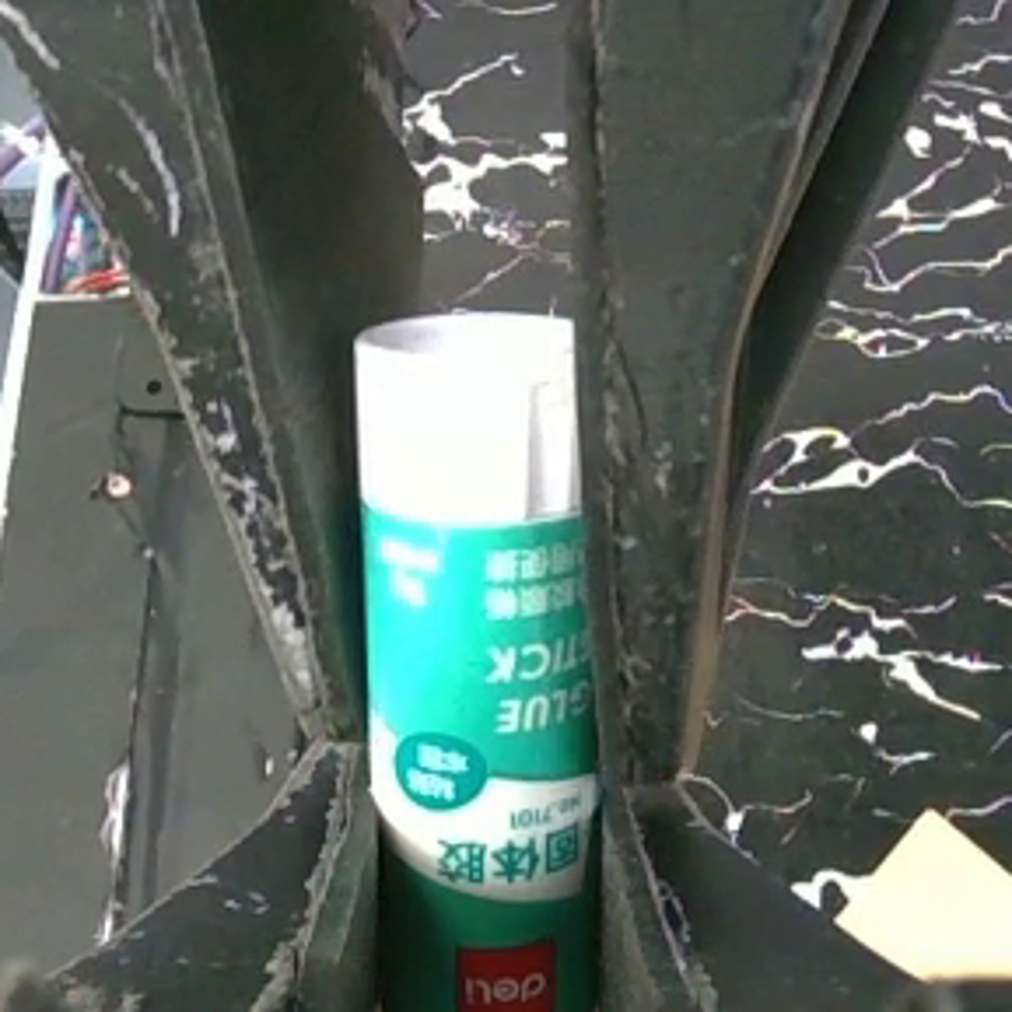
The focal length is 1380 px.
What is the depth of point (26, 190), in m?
0.571
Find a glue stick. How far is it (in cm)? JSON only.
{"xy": [481, 688], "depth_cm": 10.3}
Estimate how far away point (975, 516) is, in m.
0.507
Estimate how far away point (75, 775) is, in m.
0.491
